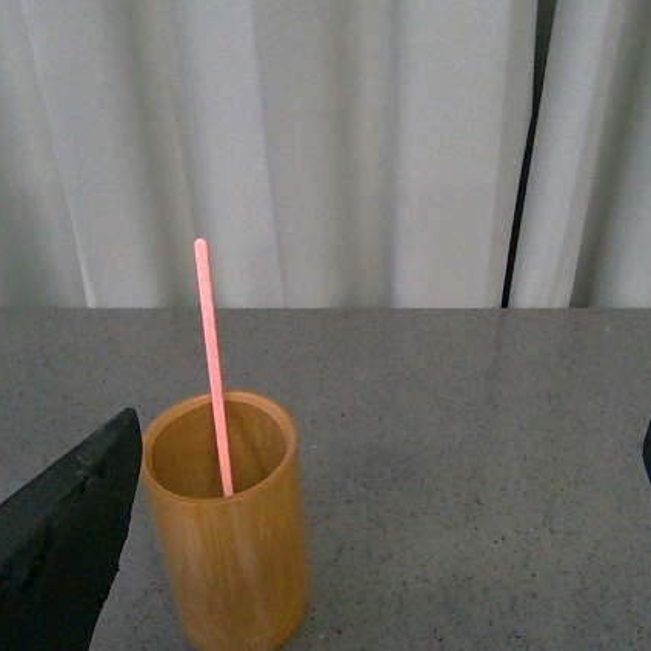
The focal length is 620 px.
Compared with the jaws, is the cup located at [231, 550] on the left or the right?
left
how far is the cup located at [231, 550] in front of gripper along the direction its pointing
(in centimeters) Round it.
11cm
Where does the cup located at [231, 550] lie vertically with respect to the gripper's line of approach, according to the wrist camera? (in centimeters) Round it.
18cm down
